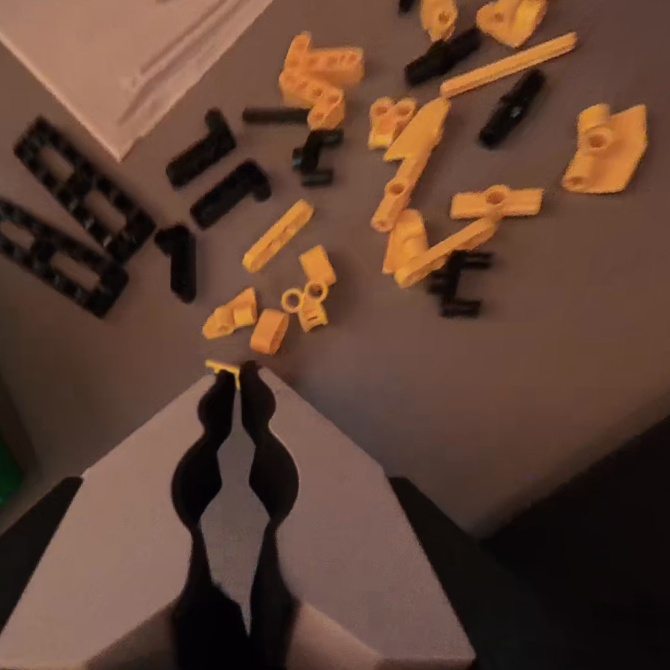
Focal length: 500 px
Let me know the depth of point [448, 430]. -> roughly 15.6 centimeters
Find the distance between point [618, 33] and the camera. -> roughly 19.9 centimeters
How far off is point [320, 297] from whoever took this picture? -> roughly 17.2 centimeters
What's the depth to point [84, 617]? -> roughly 5.8 centimeters
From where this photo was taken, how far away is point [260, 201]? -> roughly 20.7 centimeters
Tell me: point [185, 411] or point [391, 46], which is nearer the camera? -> point [185, 411]
